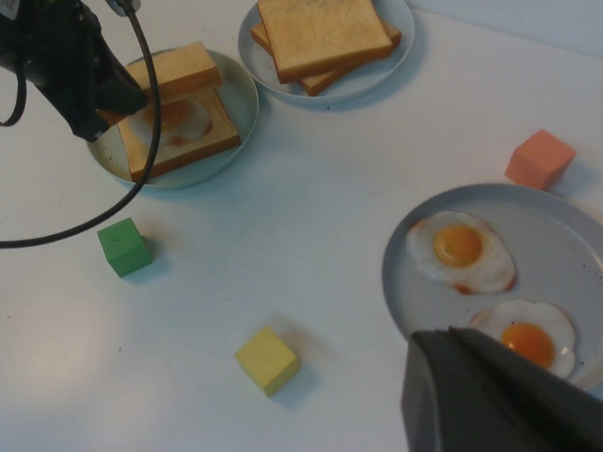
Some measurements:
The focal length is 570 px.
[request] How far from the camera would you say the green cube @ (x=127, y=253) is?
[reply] 50.7 centimetres
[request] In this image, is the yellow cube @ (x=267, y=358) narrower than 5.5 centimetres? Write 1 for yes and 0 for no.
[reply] 1
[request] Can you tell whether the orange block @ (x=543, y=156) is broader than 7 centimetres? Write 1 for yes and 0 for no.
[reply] 0
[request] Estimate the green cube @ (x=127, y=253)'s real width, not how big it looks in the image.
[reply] 3.6 centimetres
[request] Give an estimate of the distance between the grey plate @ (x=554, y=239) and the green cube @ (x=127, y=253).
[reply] 36.0 centimetres
